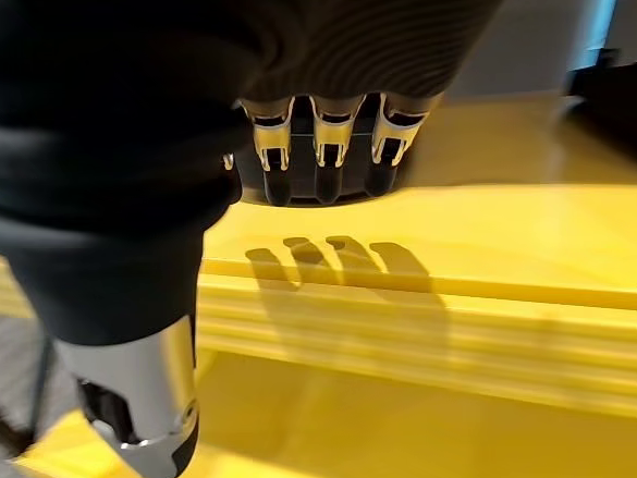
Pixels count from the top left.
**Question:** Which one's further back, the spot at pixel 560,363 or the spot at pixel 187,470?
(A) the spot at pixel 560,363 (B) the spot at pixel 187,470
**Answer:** (B) the spot at pixel 187,470

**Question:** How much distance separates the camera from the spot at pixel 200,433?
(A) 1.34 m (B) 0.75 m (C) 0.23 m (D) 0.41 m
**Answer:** (D) 0.41 m

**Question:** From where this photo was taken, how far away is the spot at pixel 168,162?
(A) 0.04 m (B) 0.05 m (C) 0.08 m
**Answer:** (B) 0.05 m

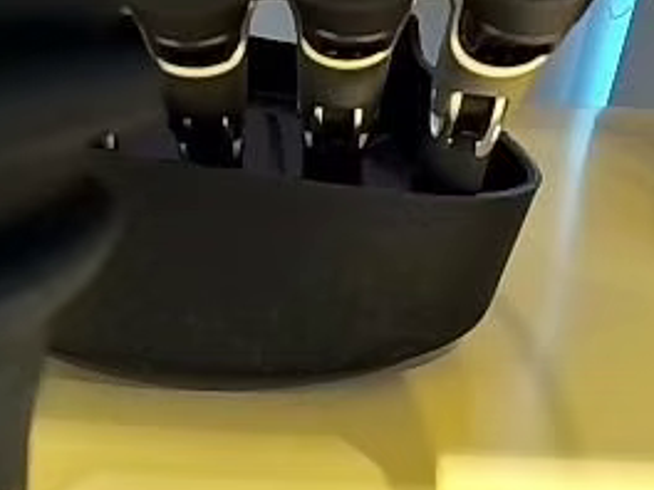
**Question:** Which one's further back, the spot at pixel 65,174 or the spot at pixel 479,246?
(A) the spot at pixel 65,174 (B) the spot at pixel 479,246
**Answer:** (B) the spot at pixel 479,246

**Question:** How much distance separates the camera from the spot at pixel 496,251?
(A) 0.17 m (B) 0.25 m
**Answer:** (A) 0.17 m

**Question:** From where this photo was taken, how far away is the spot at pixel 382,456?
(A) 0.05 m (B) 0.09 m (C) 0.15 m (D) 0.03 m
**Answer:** (C) 0.15 m

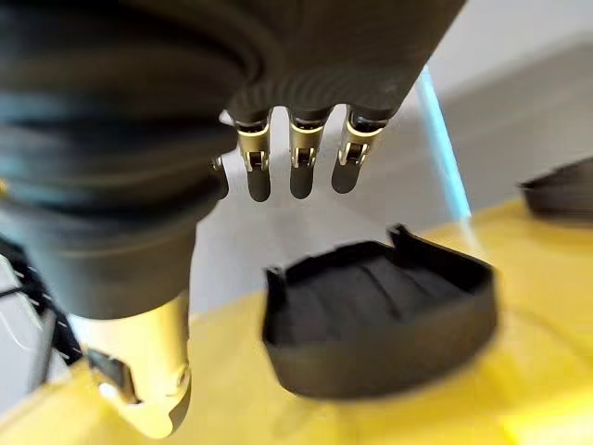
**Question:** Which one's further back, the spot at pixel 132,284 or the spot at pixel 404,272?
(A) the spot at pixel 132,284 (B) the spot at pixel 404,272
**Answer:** (B) the spot at pixel 404,272

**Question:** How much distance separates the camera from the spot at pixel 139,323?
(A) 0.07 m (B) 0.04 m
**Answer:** (A) 0.07 m

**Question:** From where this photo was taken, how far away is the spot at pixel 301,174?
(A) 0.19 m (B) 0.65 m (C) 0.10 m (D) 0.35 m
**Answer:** (A) 0.19 m

